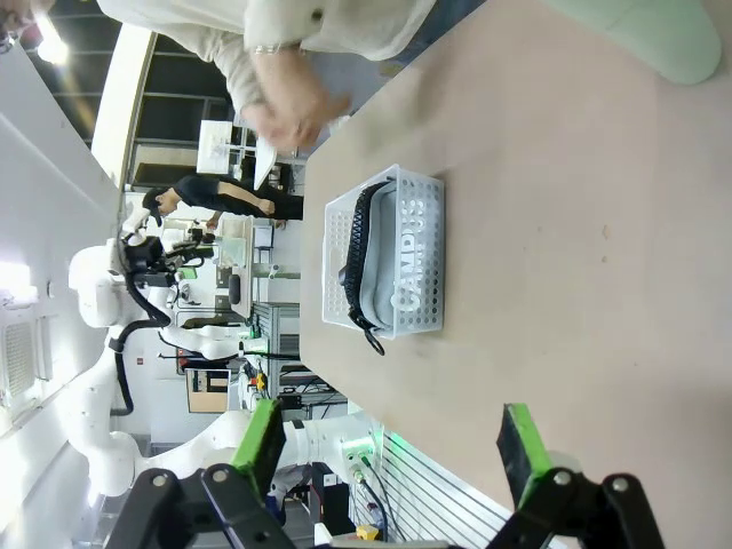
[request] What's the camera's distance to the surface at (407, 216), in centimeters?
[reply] About 49.5 centimeters
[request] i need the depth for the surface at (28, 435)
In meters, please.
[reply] About 2.674 meters
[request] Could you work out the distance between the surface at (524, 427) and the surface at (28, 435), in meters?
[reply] About 4.112 meters
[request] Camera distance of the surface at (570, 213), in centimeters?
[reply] About 33.5 centimeters
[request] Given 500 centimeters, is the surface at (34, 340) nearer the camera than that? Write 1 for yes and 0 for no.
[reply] 1
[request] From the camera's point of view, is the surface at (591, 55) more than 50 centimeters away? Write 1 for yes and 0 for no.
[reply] 0
